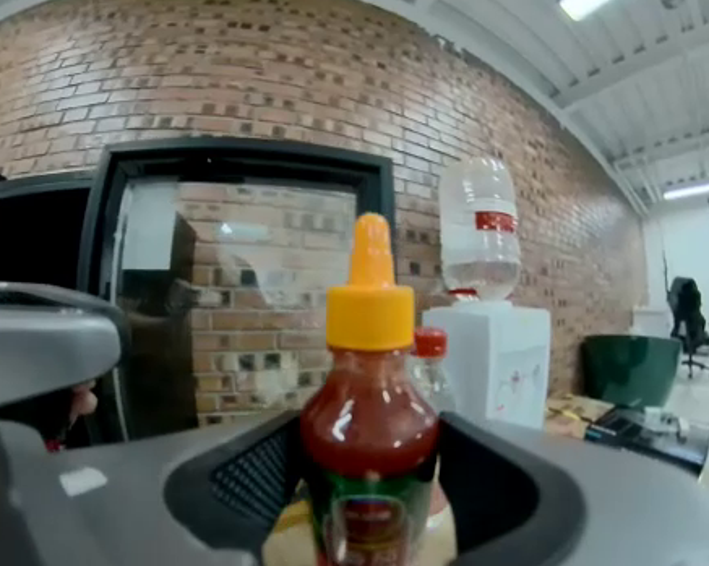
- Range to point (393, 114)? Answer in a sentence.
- Point (393, 114) appears at a camera distance of 886 millimetres.
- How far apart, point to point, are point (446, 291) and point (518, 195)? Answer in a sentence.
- The estimated distance from point (518, 195) to point (446, 291) is 764 millimetres.
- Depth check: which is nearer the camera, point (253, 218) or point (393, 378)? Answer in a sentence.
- When point (253, 218) and point (393, 378) are compared by distance to the camera, the closer is point (393, 378).
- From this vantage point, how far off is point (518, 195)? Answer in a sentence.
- The range from the camera to point (518, 195) is 1122 millimetres.
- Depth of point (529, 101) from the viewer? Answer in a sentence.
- From the lens, point (529, 101) is about 1344 millimetres away.
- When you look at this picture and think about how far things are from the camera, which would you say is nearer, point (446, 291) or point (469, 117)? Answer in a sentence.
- Of point (446, 291) and point (469, 117), the shallower in depth is point (446, 291).
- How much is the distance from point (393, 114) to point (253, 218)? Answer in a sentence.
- Measured in 3D, the distance from point (393, 114) to point (253, 218) is 903 millimetres.
